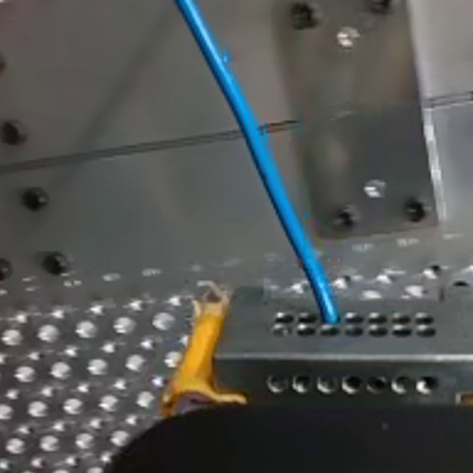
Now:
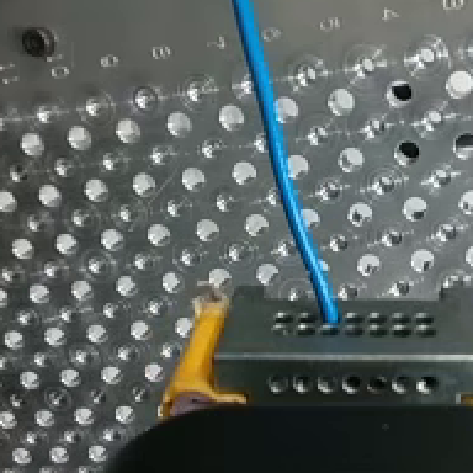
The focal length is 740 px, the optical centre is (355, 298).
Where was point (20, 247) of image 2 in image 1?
[34, 408]
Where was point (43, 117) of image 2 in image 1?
[58, 314]
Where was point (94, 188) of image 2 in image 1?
[96, 365]
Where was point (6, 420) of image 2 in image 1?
out of view
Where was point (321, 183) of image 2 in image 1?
hidden
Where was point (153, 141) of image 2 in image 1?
[143, 333]
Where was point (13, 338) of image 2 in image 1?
out of view
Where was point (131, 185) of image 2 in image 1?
[125, 364]
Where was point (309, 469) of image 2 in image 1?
on the gripper
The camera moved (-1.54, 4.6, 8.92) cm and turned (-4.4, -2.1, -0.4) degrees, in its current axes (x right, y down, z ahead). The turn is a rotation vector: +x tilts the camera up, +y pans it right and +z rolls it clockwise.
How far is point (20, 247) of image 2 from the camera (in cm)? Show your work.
Match in image 1: (34, 408)
Lens distortion: small
Without the rotation = (34, 408) rotated by (4.4, 2.1, 0.4) degrees = (68, 347)
Disparity in y = 347 - 247 = 100 px
Pixels from centre = 347 - 298 = 49 px
Depth = (focal length * move down - pixels from centre * move ahead) / disparity = (740 * 4.6 - 49 * 8.92) / 100 = (3404 - 437.08) / 100 = 2966.92 / 100 = 29.7 cm
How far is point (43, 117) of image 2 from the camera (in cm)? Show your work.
Match in image 1: (58, 314)
Lens distortion: small
Without the rotation = (58, 314) rotated by (4.4, 2.1, 0.4) degrees = (89, 255)
Disparity in y = 255 - 117 = 138 px
Pixels from centre = 255 - 298 = -43 px
Depth = (focal length * move down - pixels from centre * move ahead) / disparity = (740 * 4.6 - (-43) * 8.92) / 138 = (3404 - (-383.56)) / 138 = 3787.56 / 138 = 27.4 cm
